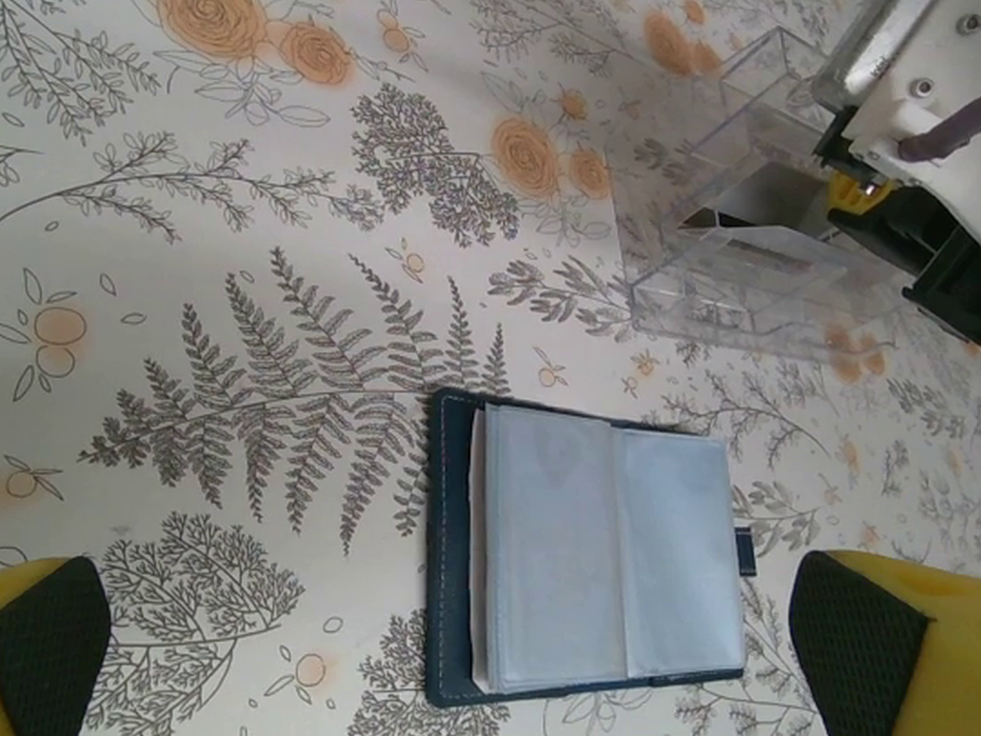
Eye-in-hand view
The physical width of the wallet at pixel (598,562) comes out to 10 cm.
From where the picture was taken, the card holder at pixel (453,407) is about 26 cm away.
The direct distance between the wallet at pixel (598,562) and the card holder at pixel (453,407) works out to 8 cm.
